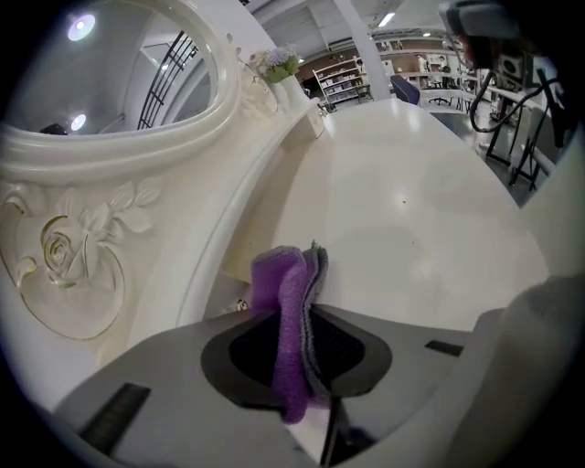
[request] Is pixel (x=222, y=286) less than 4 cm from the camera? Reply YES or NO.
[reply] NO
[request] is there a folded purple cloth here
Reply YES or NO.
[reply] YES
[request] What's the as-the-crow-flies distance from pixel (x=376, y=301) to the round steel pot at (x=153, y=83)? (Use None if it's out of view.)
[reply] None
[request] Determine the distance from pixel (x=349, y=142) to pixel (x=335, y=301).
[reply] 30.0 cm
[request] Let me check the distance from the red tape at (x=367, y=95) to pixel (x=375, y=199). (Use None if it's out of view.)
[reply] None
